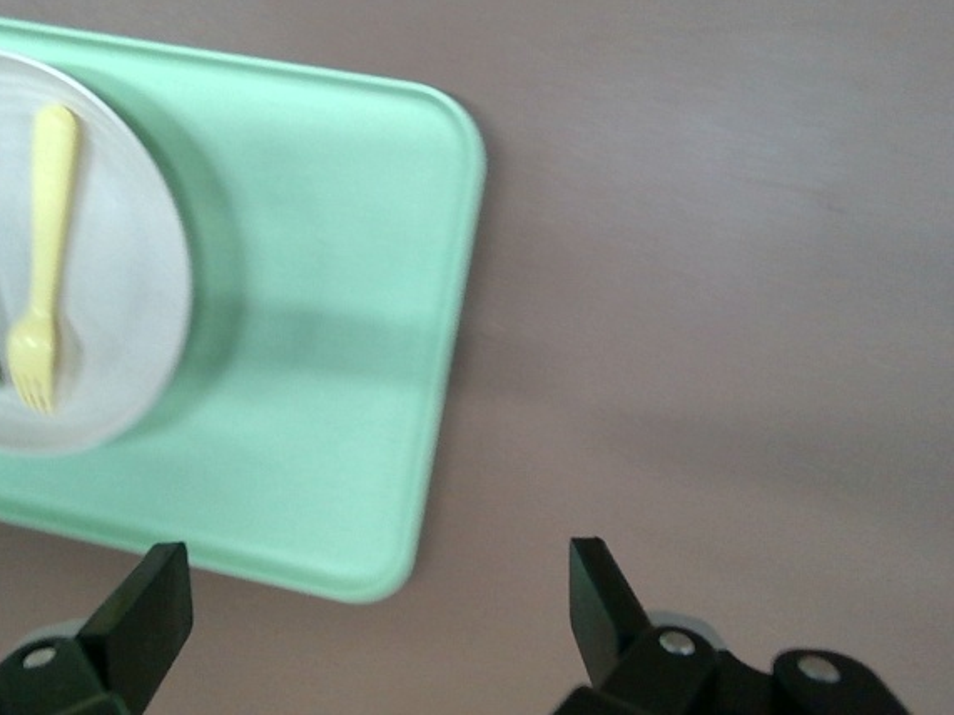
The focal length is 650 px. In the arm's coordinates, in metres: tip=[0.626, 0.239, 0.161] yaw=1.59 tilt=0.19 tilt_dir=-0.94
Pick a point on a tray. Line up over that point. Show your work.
Tray: at (328, 187)
Spot straight below the gripper: (447, 370)
Error right in the picture ≈ -0.056 m
Error up in the picture ≈ 0.087 m
Picture right, in the arm's axes = (cos(yaw), sin(yaw)) = (cos(1.59), sin(1.59)) = (-0.019, 1.000)
Picture up, in the arm's axes = (-sin(yaw), cos(yaw)) = (-1.000, -0.019)
Move = error right * picture right + error up * picture up = -0.056 * (-0.019, 1.000) + 0.087 * (-1.000, -0.019) = (-0.086, -0.058) m
Goal = tip + move = (0.626, 0.239) + (-0.086, -0.058) = (0.540, 0.181) m
Length of the move = sqrt((-0.086)^2 + (-0.058)^2) = 0.104 m
Already lined up (within 0.02 m)? 0.104 >= 0.02, so no
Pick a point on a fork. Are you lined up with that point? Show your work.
Fork: at (35, 331)
Spot straight below the gripper: (447, 370)
Error right in the picture ≈ -0.211 m
Error up in the picture ≈ 0.018 m
Picture right, in the arm's axes = (cos(yaw), sin(yaw)) = (cos(1.59), sin(1.59)) = (-0.019, 1.000)
Picture up, in the arm's axes = (-sin(yaw), cos(yaw)) = (-1.000, -0.019)
Move = error right * picture right + error up * picture up = -0.211 * (-0.019, 1.000) + 0.018 * (-1.000, -0.019) = (-0.014, -0.211) m
Goal = tip + move = (0.626, 0.239) + (-0.014, -0.211) = (0.612, 0.028) m
Length of the move = sqrt((-0.014)^2 + (-0.211)^2) = 0.211 m
Lined up (within 0.02 m)? 0.211 >= 0.02, so no
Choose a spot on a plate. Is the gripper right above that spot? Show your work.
Plate: at (127, 279)
Spot straight below the gripper: (447, 370)
Error right in the picture ≈ -0.162 m
Error up in the picture ≈ 0.043 m
Picture right, in the arm's axes = (cos(yaw), sin(yaw)) = (cos(1.59), sin(1.59)) = (-0.019, 1.000)
Picture up, in the arm's axes = (-sin(yaw), cos(yaw)) = (-1.000, -0.019)
Move = error right * picture right + error up * picture up = -0.162 * (-0.019, 1.000) + 0.043 * (-1.000, -0.019) = (-0.040, -0.163) m
Goal = tip + move = (0.626, 0.239) + (-0.040, -0.163) = (0.586, 0.076) m
Length of the move = sqrt((-0.040)^2 + (-0.163)^2) = 0.168 m
Lined up (within 0.02 m)? 0.168 >= 0.02, so no
